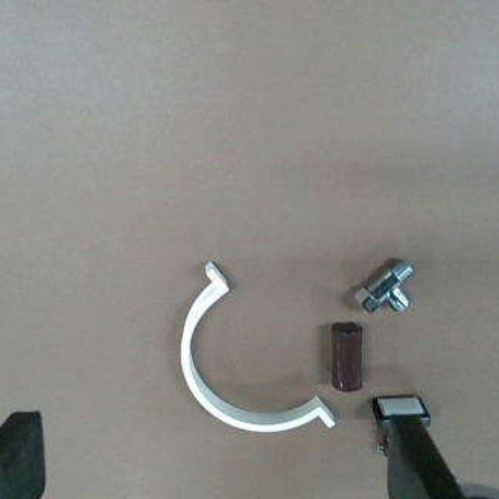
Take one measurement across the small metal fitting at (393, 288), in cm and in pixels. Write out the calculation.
Real size ~ 5.1 cm
Edge pixels: (367, 310), (409, 276)
Size in pixels = sqrt((409 - 367)**2 + (310 - 276)**2) = 54 px
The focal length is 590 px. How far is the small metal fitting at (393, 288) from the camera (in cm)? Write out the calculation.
Depth = focal length * real size / size in pixels = 590 * 5.1 / 54 = 55.7 cm
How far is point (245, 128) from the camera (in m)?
0.537
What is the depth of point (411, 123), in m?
0.543
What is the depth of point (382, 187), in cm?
55.3
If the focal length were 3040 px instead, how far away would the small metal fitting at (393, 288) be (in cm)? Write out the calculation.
Depth = focal length * real size / size in pixels = 3040 * 5.1 / 54 = 287.1 cm
